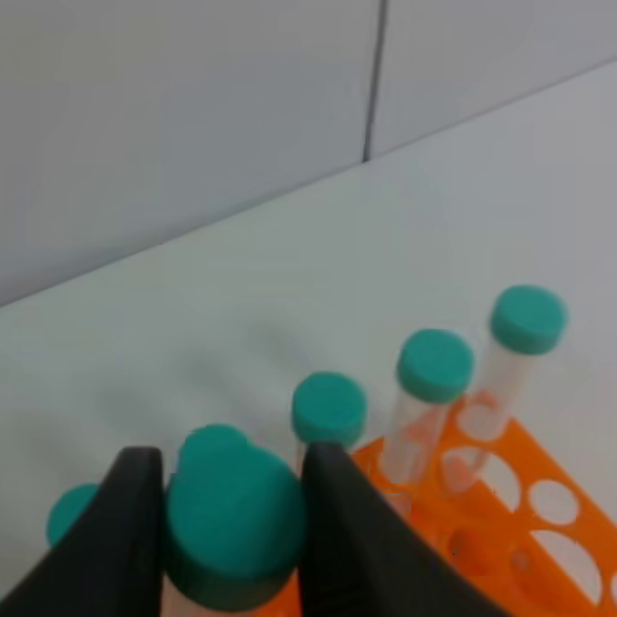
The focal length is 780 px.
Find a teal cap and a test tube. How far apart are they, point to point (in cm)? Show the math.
Teal cap: at (530, 320), depth ≈ 21.2 cm
Test tube: at (329, 405), depth ≈ 20.4 cm
Gap in the image plane ≈ 6.0 cm
Depth gap = 21.2 − 20.4 = 0.8 cm
Total distance = √(gap in the image plane² + depth gap²) = √(6.0² + 0.8²) = 6.1 cm
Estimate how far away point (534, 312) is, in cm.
21.4
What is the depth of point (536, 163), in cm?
46.7
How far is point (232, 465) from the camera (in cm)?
11.1
